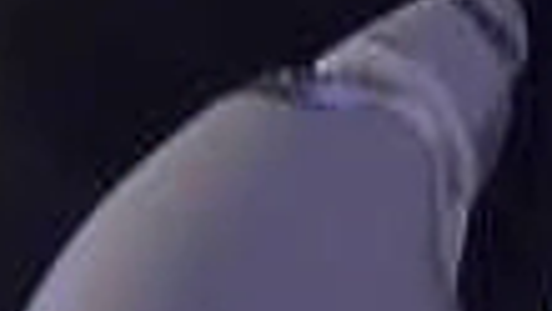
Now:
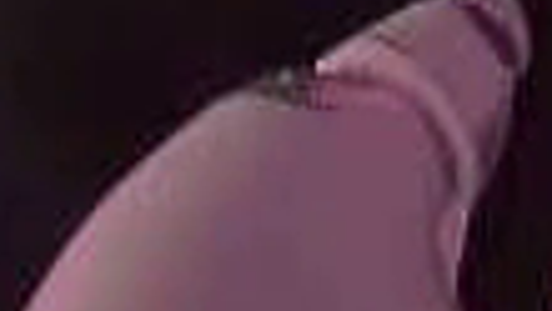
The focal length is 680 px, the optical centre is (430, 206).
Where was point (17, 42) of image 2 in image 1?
[33, 56]
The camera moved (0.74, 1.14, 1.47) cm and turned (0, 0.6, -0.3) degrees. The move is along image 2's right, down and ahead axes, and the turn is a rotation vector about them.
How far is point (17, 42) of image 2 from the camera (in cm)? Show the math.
In image 1: (33, 56)
Lens distortion: too large to triangulate
Depth by eye ~ 89.8 cm
